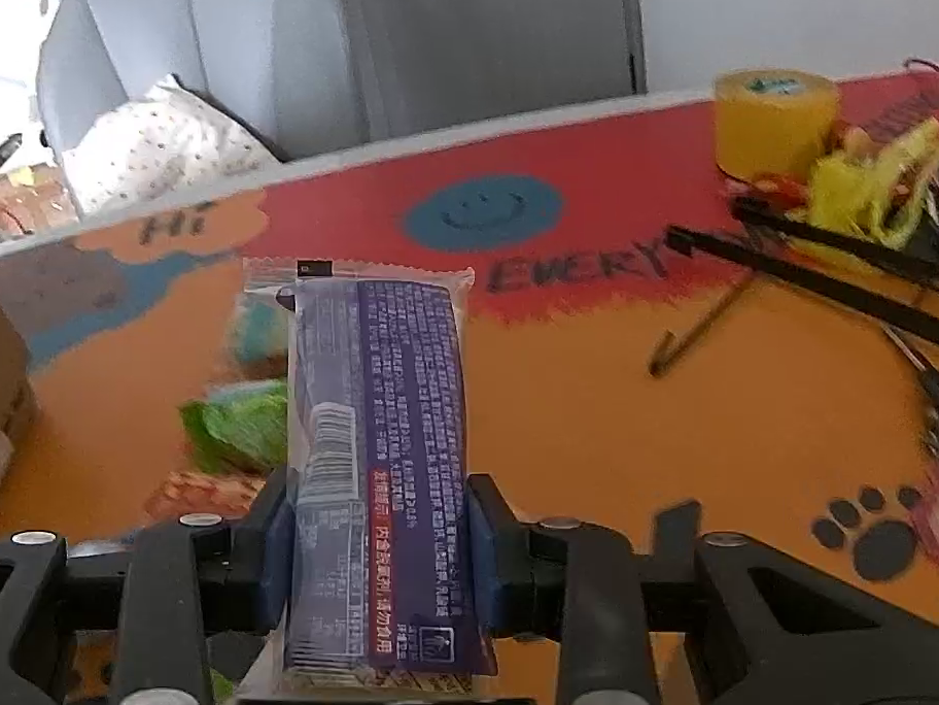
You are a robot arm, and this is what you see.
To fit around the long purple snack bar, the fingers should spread 3.1cm.
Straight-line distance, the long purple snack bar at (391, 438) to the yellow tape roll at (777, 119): 34.8cm.
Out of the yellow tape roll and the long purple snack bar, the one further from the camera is the yellow tape roll.
